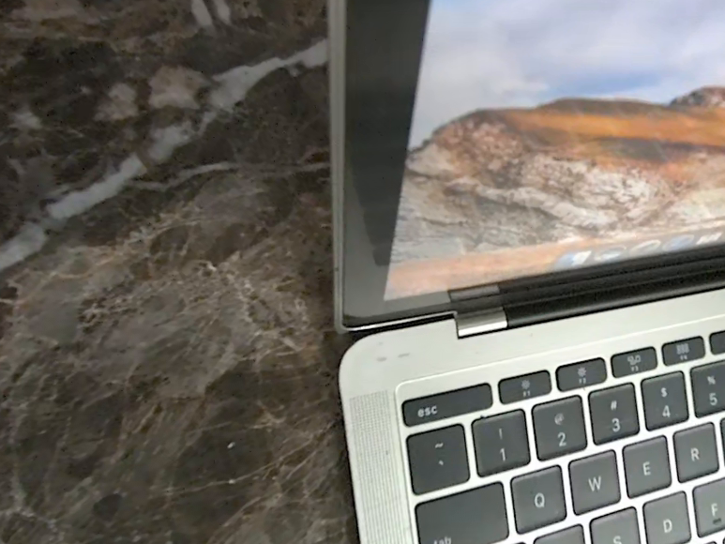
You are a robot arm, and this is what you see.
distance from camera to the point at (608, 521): 0.19 m
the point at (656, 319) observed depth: 0.19 m
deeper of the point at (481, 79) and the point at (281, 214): the point at (281, 214)
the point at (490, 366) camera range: 0.19 m
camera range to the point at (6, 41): 0.19 m
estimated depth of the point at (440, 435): 0.18 m
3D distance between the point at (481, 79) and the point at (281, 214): 0.10 m
